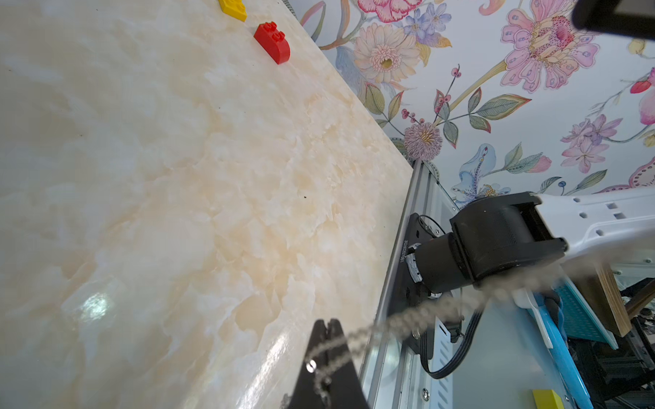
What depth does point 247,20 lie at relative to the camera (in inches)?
13.61

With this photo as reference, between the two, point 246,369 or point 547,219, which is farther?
point 547,219

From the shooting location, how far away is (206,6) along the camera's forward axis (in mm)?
297

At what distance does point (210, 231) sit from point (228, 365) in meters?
0.086

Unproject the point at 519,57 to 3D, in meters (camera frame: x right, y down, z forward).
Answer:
(0.344, -0.248, 0.430)

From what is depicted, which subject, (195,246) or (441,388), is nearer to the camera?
(195,246)

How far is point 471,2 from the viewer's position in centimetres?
41.8

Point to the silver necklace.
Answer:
(416, 317)

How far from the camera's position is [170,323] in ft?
0.488

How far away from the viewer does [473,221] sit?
0.265 m

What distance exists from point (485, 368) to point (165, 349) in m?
0.416

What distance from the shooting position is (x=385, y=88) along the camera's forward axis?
540 millimetres

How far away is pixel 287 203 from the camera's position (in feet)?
0.817

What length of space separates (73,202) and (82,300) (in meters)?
0.053

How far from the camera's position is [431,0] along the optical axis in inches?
17.19

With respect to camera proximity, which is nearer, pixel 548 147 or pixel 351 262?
pixel 351 262

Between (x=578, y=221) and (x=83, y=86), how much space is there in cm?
43.1

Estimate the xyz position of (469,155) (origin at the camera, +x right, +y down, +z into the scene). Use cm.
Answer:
(31.5, -10.2, 54.2)
